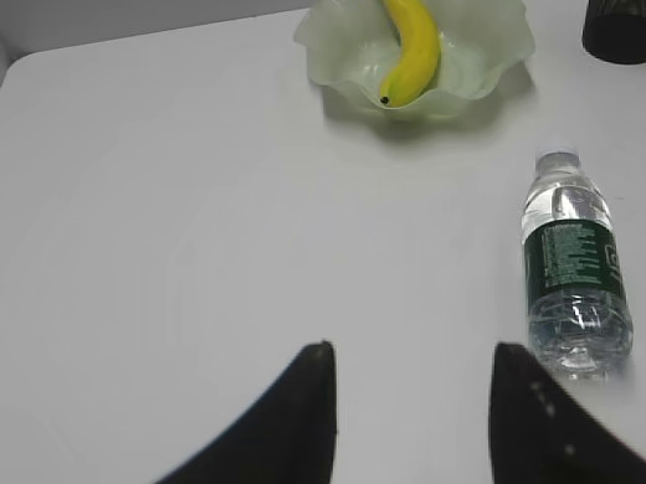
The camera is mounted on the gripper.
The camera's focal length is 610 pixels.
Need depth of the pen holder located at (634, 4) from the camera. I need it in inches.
~21.3 in
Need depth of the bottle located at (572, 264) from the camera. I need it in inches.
~14.3 in
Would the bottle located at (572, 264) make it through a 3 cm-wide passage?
No
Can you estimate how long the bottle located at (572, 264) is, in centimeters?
~16.2 cm
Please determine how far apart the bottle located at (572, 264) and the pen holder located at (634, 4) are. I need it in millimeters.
~298 mm
